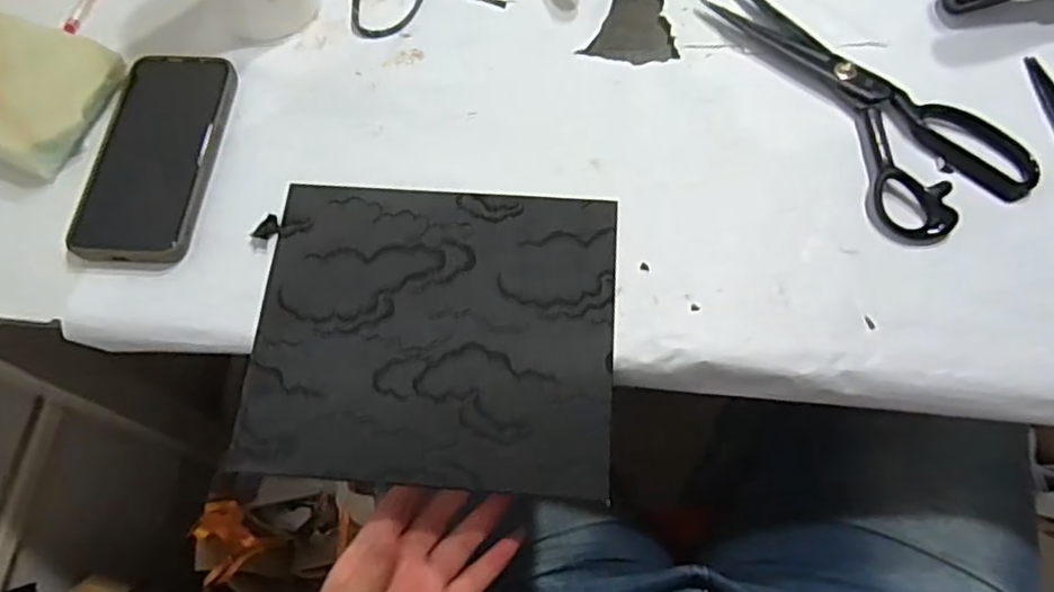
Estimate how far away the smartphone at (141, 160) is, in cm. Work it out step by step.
Edge pixels: (185, 57), (121, 263)
Physical size across the line of sight ≈ 15.2 cm
Apparent size = sqrt((185 - 121)^2 + (263 - 57)^2) = 216 px
Focal length ≈ 700 px
Depth = focal length * physical size / apparent size = 700 * 15.2 / 216 = 49.3 cm
